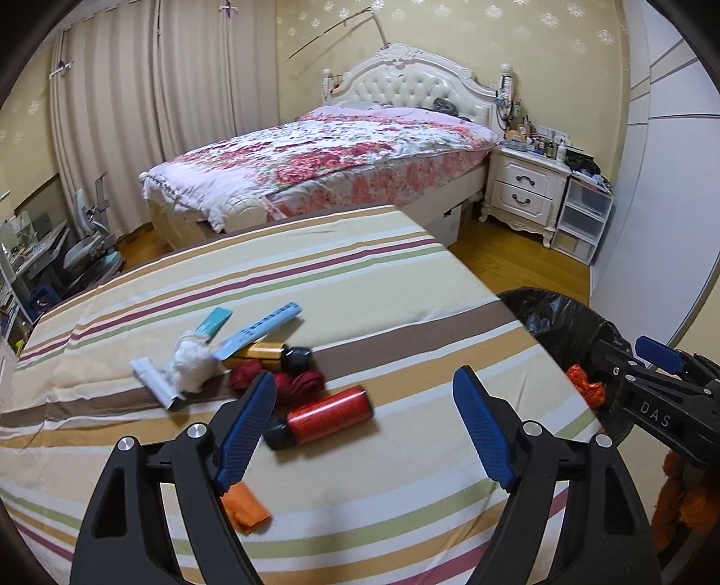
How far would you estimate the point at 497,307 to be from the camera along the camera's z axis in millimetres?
243

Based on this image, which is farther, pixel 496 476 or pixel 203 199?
pixel 203 199

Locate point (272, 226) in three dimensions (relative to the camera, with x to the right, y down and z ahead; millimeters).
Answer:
(-137, -114, 388)

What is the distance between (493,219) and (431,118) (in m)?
0.836

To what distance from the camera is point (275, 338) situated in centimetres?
22.6

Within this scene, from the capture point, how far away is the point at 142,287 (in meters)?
0.296

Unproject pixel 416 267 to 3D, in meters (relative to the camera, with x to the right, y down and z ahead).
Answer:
(0.057, -0.038, 0.293)

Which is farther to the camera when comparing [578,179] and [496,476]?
[578,179]

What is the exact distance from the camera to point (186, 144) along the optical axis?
6.286 ft

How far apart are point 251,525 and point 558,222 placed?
1.954 m

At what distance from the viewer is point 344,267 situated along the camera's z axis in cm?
29.9

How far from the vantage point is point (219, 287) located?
284 mm

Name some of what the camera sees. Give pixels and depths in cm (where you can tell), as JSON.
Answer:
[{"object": "dark red crumpled wrapper", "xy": [278, 382]}, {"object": "white nightstand", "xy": [526, 194], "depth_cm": 141.5}, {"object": "black cap", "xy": [299, 359], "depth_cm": 18.9}, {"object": "orange scrap", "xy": [245, 502], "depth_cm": 11.9}, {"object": "striped tablecloth", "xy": [360, 279], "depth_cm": 28.1}, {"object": "floral cover", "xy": [337, 152], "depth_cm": 73.8}]

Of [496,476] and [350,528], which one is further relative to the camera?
[350,528]

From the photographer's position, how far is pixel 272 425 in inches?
5.92

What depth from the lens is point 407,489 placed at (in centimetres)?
13.5

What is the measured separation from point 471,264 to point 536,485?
56.94 inches

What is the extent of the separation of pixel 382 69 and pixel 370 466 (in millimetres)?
2715
